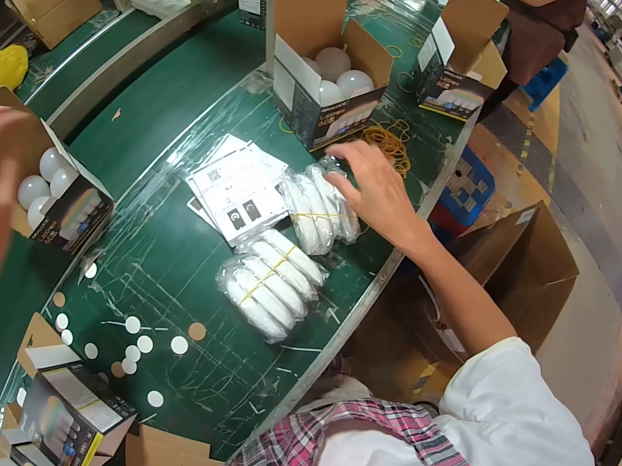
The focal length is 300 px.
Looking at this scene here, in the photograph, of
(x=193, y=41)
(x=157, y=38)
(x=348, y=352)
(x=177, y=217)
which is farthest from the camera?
(x=348, y=352)

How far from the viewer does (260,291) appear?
36.4 cm

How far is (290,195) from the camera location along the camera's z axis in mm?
399

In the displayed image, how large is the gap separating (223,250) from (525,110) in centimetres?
219.4

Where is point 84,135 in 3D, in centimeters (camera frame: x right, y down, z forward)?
(-44.5, -20.4, 44.3)

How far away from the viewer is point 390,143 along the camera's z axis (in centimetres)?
49.7

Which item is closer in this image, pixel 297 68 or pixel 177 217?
pixel 297 68

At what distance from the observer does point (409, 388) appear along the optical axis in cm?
109.8

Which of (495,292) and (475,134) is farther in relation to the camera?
(475,134)

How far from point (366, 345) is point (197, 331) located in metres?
0.863

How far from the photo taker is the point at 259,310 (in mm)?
360

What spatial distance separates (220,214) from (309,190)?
12.9cm

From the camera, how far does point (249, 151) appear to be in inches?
17.02

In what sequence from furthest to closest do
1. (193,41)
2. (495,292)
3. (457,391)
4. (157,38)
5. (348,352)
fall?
1. (348,352)
2. (495,292)
3. (193,41)
4. (157,38)
5. (457,391)

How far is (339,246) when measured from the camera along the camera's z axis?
0.459 m

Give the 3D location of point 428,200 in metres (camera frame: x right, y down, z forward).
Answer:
(0.204, -0.057, 0.487)

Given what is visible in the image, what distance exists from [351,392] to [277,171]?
0.397 meters

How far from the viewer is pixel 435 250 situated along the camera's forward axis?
32.4 cm

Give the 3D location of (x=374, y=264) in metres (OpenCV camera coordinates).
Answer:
(0.096, 0.048, 0.444)

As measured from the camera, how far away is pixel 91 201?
359 millimetres

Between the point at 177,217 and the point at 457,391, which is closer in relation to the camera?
the point at 457,391

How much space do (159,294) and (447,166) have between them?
542 mm

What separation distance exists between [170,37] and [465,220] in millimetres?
885
